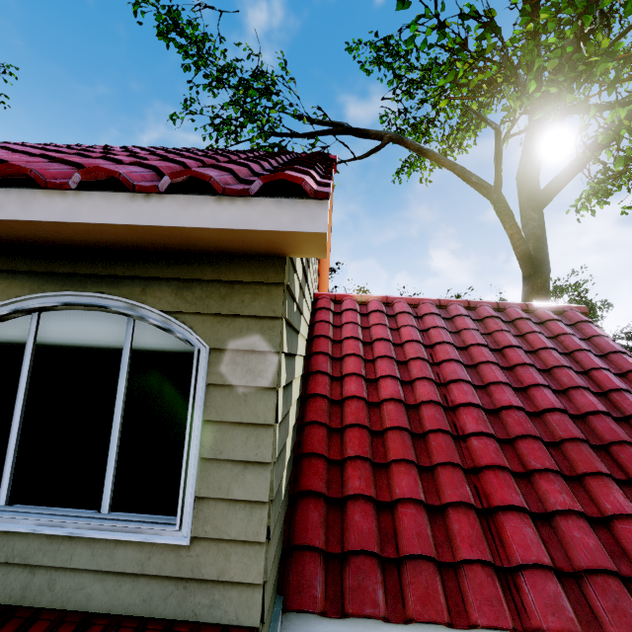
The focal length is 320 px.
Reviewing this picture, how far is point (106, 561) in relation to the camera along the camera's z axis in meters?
2.10

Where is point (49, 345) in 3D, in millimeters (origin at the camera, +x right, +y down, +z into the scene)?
(-1995, 218, 2369)

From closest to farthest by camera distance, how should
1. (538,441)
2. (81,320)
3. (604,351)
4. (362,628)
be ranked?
(81,320) < (362,628) < (538,441) < (604,351)

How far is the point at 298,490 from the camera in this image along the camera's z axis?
325cm

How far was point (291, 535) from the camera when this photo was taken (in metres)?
2.95

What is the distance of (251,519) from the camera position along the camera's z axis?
2111 millimetres

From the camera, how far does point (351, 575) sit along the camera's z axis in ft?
8.86

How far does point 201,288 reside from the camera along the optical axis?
92.1 inches

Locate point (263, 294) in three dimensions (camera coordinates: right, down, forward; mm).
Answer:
(-388, -156, 2318)

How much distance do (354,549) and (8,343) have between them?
3.29m

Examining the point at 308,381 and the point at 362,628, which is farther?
the point at 308,381

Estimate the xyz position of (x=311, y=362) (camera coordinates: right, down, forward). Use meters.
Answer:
(-0.07, 0.71, 4.79)

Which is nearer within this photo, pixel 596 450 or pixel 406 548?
pixel 406 548

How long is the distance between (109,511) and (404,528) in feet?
8.18

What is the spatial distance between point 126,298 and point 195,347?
0.65m

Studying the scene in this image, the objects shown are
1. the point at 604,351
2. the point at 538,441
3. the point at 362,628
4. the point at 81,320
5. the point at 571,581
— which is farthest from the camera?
the point at 604,351

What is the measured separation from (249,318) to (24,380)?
1.71 m

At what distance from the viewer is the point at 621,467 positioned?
358cm

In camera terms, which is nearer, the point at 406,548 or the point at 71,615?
the point at 71,615

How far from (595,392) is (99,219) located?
611 centimetres

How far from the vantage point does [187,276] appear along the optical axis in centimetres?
235

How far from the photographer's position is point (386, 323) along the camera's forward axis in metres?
5.62

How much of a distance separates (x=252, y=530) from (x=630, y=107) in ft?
32.4
